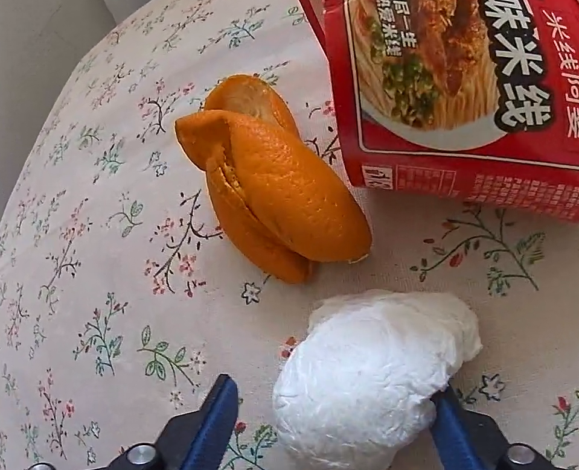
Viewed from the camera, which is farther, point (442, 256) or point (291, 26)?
point (291, 26)

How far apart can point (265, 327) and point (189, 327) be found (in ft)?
0.13

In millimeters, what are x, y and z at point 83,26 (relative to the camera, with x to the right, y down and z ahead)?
(-424, -437, 584)

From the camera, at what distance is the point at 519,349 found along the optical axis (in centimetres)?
10.2

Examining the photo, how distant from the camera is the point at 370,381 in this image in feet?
0.30

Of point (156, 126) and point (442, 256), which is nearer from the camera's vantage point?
point (442, 256)

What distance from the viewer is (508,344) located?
0.342 ft

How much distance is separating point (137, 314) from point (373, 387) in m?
0.14

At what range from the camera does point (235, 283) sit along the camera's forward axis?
0.16m

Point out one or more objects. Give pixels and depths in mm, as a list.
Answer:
- orange peel (271, 192): 119 mm
- red instant noodle cup (464, 72): 74 mm

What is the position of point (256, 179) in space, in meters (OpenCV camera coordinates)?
(-0.011, -0.018, 0.121)

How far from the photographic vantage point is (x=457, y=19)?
7.1 centimetres

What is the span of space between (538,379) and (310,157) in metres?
0.11

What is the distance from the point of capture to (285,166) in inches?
4.80

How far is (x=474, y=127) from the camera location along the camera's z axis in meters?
0.08

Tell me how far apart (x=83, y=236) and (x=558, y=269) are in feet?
0.86

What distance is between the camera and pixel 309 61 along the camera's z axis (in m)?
0.19

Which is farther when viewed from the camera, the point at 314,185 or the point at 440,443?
the point at 314,185
